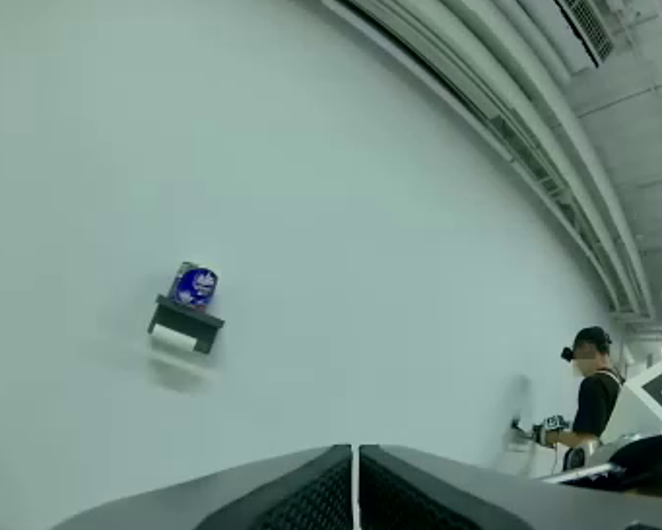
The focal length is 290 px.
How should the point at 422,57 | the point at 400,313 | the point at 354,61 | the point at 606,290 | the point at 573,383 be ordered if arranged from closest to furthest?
the point at 400,313 < the point at 354,61 < the point at 422,57 < the point at 573,383 < the point at 606,290

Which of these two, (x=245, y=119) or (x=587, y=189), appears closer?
(x=245, y=119)

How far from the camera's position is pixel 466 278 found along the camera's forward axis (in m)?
1.279

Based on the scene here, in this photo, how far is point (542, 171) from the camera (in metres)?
1.680

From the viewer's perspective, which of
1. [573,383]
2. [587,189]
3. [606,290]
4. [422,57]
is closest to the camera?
[422,57]

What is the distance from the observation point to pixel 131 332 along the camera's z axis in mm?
660

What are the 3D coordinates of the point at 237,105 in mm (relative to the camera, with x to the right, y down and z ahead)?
(-309, -530, 912)

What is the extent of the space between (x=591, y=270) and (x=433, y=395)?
2.545 meters

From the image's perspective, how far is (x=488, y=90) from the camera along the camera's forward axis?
1.346 metres

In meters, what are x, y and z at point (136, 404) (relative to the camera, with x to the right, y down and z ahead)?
(-0.503, 0.342, 0.626)

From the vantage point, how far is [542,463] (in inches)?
56.51

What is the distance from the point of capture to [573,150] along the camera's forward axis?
1.402 meters

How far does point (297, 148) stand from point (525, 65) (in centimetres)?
114.7

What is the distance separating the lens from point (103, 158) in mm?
697

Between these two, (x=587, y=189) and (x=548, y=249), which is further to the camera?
(x=548, y=249)

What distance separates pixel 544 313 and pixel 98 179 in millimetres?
2309

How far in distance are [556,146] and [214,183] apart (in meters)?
1.728

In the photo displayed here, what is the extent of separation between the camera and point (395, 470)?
0.077 m

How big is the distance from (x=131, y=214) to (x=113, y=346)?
0.345 metres

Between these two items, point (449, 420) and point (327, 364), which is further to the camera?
point (449, 420)

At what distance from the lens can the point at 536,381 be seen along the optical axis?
1.483 m

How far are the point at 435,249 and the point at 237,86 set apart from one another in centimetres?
97.9

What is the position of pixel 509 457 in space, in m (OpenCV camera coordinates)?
(1.001, 1.063, 1.257)
